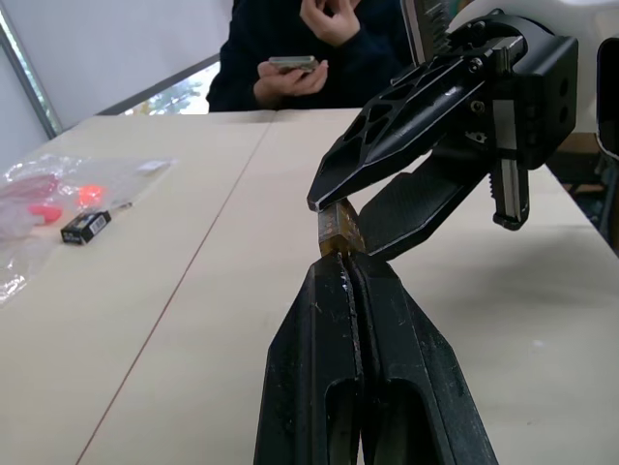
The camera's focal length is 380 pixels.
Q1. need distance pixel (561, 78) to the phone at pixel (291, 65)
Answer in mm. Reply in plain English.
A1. Best guess: 565 millimetres.

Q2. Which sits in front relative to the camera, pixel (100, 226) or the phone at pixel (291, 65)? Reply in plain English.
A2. Closer: pixel (100, 226)

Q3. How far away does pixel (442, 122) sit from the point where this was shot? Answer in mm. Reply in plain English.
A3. It's roughly 118 millimetres from the lens.

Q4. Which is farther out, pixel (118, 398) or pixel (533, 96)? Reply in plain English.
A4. Pixel (118, 398), I'd say.

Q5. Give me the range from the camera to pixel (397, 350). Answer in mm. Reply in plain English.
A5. The camera is 61 millimetres from pixel (397, 350).

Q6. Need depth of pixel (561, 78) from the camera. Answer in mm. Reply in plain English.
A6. 118 millimetres from the camera.

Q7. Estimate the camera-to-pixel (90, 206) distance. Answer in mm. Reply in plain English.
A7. It's 433 millimetres away.

